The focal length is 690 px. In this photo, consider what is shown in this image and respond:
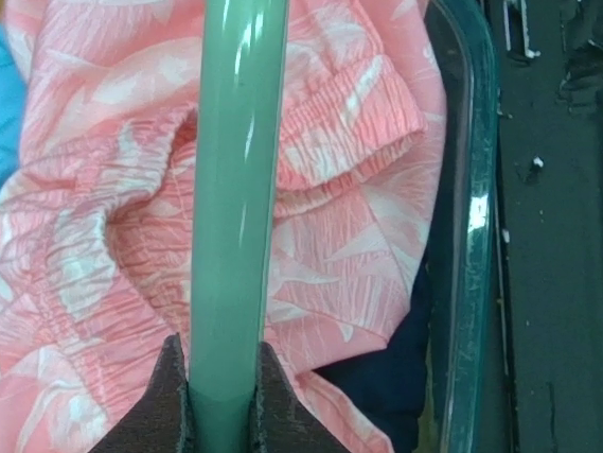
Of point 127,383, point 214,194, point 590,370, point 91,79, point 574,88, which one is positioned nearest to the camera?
point 214,194

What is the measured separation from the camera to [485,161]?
310mm

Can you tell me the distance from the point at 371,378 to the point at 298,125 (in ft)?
0.393

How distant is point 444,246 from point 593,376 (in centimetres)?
10.5

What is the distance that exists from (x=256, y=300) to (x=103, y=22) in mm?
223

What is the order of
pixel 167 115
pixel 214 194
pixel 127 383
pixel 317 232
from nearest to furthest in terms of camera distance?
1. pixel 214 194
2. pixel 127 383
3. pixel 167 115
4. pixel 317 232

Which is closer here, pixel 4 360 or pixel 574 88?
pixel 4 360

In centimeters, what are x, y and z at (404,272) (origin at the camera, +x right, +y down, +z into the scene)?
(4.7, 2.2, 32.9)

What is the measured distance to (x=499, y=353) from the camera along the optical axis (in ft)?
1.233

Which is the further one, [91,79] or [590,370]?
[590,370]

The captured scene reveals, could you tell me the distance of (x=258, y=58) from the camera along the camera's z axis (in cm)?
9.3

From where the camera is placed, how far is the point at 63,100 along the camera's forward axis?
29.3 cm

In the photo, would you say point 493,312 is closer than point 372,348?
No

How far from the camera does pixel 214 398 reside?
0.337 ft

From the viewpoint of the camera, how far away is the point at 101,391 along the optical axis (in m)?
0.224

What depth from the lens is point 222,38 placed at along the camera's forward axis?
0.303 feet

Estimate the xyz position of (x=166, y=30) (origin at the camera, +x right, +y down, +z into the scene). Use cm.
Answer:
(-6.1, -8.7, 30.8)

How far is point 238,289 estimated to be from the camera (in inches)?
3.92

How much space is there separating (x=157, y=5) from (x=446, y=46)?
0.442 ft

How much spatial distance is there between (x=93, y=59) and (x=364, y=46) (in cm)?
12.0

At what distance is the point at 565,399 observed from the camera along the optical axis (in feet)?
1.184

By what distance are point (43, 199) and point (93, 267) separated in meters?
0.065

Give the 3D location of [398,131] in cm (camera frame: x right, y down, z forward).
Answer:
(4.1, -4.1, 30.9)
